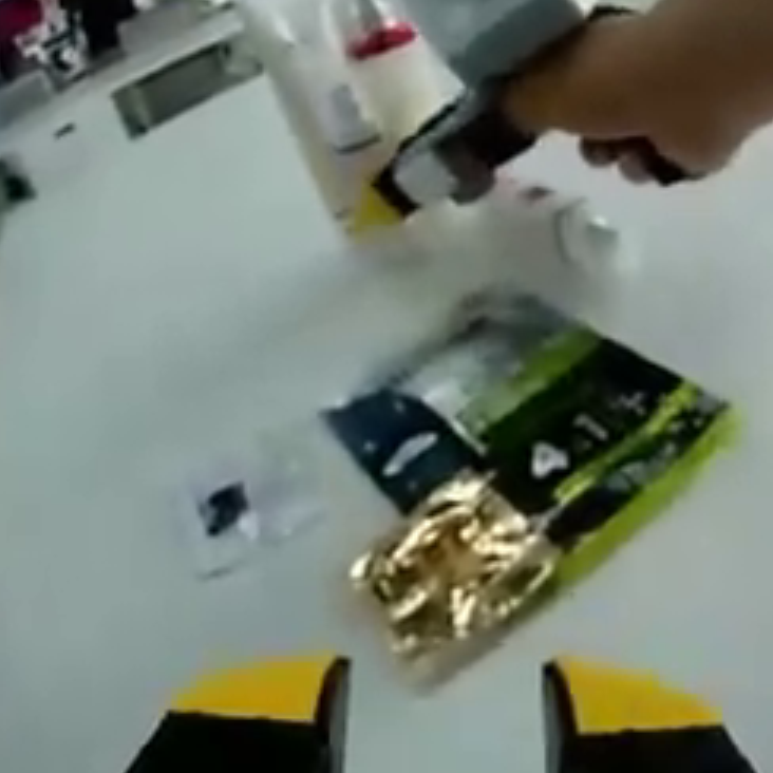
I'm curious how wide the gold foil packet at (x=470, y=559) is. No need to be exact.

6 centimetres

